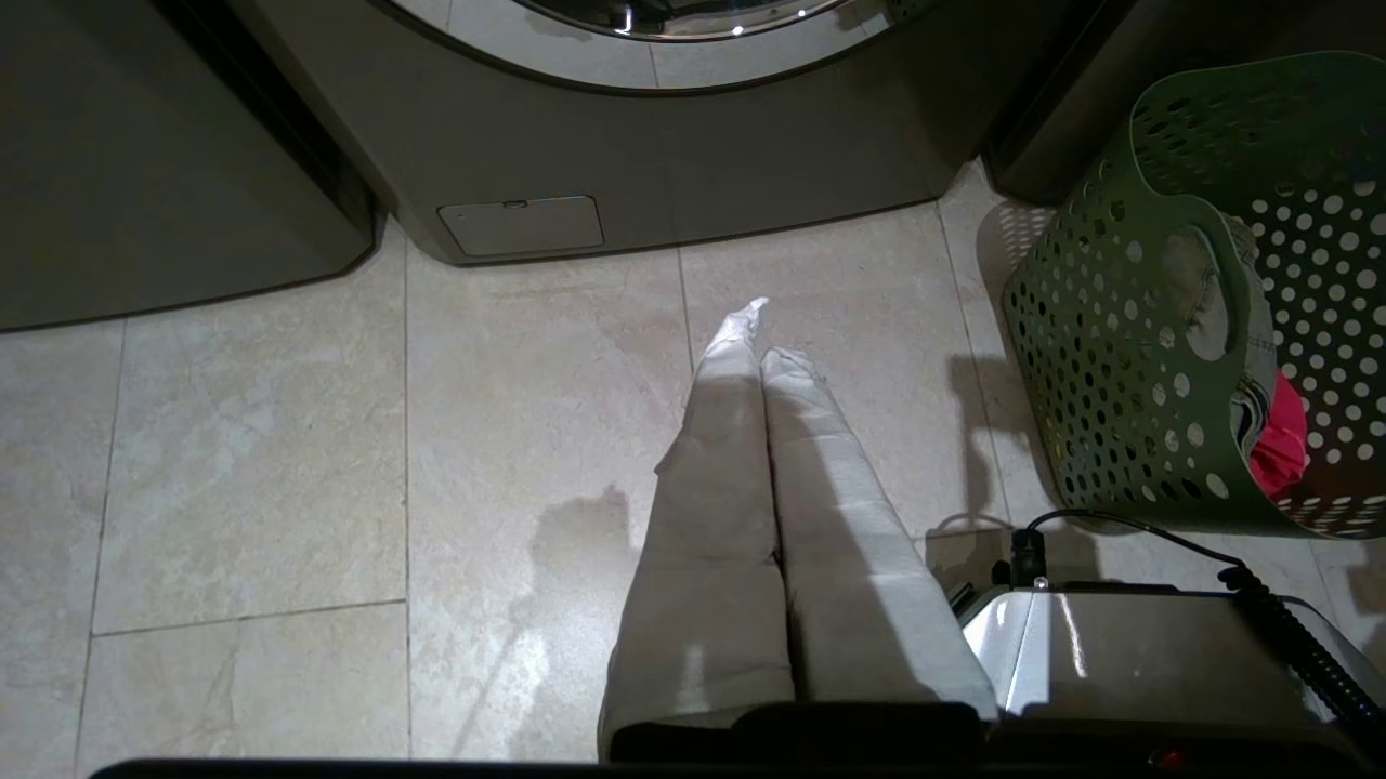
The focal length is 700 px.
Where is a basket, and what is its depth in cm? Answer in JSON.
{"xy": [1249, 142], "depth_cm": 71.1}
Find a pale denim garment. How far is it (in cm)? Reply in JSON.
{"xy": [1191, 268], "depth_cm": 55.4}
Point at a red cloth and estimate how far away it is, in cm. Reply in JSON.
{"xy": [1278, 452], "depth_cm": 73.0}
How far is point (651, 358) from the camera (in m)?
0.89
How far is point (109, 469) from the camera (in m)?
0.87
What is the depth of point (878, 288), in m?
0.91
